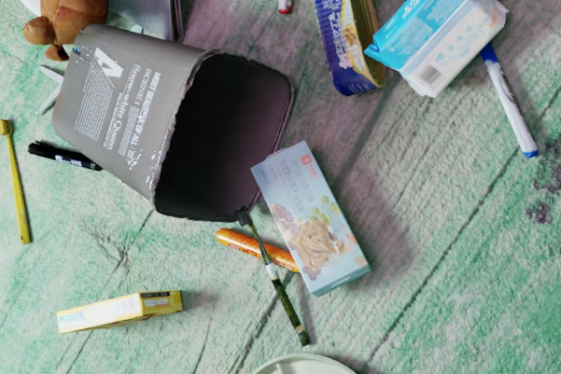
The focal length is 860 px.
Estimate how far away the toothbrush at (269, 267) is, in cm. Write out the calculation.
Opposite edges: (240, 209), (305, 345)
True size across the line of sight ≈ 18.3 cm
Size in the image = √((305 - 240)² + (345 - 209)²) = 151 px
Distance from the camera = focal length · true size / size in the image = 860 · 18.3 / 151 = 104.2 cm
